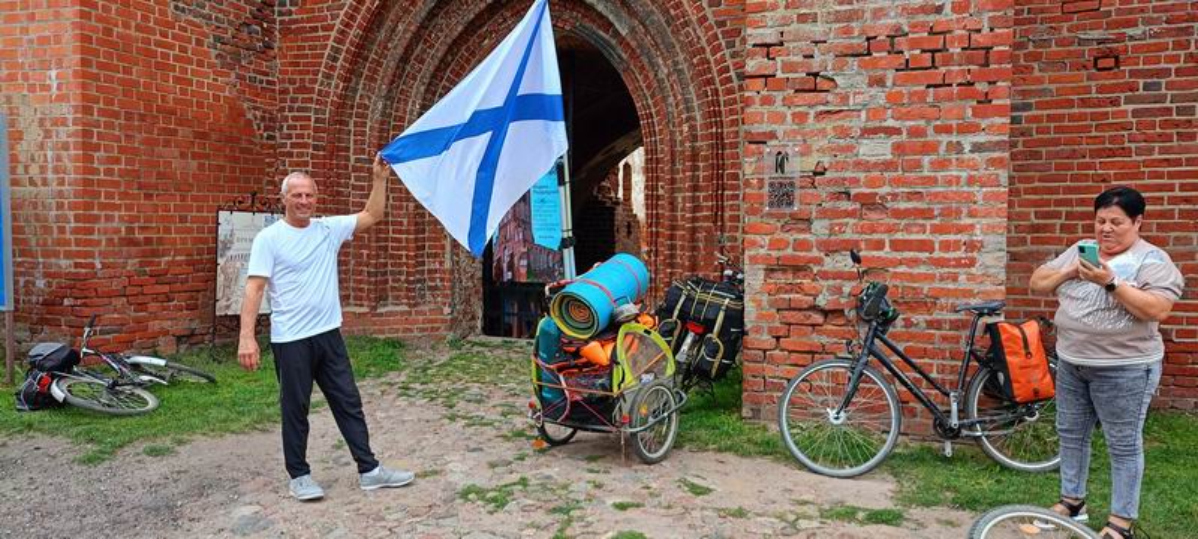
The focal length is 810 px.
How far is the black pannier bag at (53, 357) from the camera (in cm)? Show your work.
Edge pixels: (27, 356), (79, 358)
Real span ≈ 39.9 cm
Span in the image = √((79 − 27)² + (358 − 356)²) = 52 px
Distance = focal length × real span ÷ span in the image = 810 × 39.9 ÷ 52 = 621.5 cm
